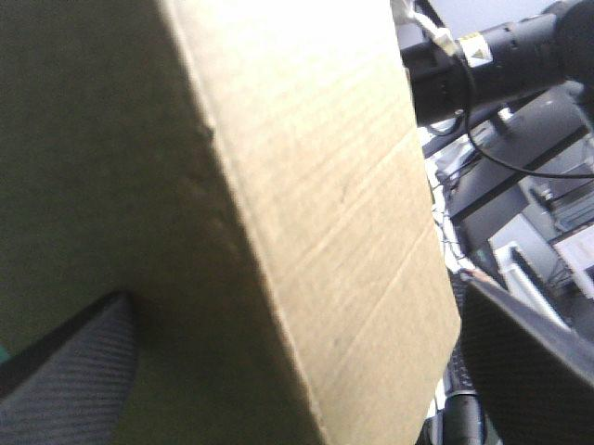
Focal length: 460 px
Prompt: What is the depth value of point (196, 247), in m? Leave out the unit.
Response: 0.109

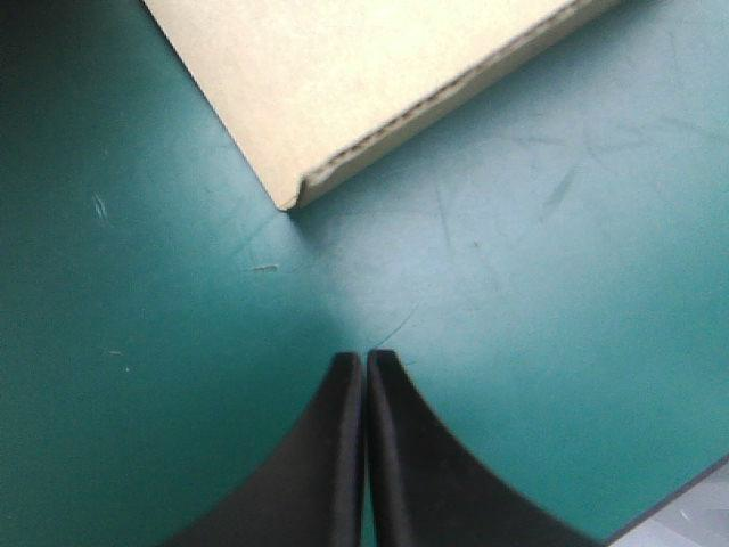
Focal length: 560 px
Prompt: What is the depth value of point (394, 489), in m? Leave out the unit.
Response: 0.070

